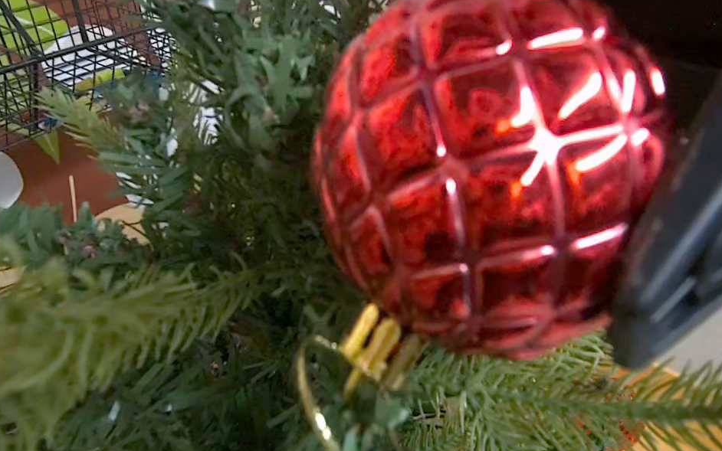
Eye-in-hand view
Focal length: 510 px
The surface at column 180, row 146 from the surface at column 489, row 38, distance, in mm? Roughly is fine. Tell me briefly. 104 mm or so.
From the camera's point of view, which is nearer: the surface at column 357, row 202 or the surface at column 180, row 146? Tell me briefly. The surface at column 357, row 202, it seems.
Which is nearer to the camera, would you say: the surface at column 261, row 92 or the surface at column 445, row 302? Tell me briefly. Closer: the surface at column 445, row 302
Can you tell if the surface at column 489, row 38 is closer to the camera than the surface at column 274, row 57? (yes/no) yes
